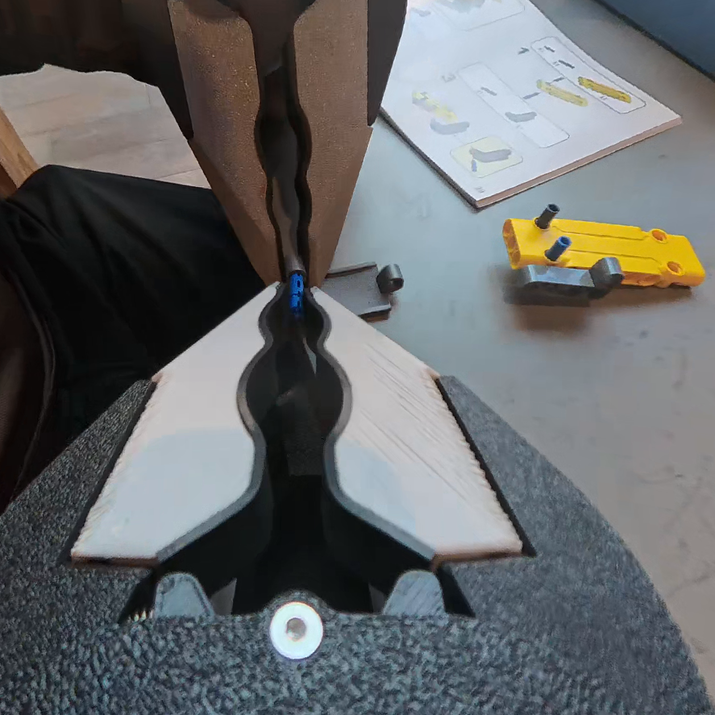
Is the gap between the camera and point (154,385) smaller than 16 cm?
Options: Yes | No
Yes
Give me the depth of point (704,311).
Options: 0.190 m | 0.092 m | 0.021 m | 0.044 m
0.190 m
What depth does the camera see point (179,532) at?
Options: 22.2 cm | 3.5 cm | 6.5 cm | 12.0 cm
6.5 cm
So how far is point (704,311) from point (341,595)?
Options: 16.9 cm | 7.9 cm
16.9 cm
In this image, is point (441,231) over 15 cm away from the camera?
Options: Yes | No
Yes
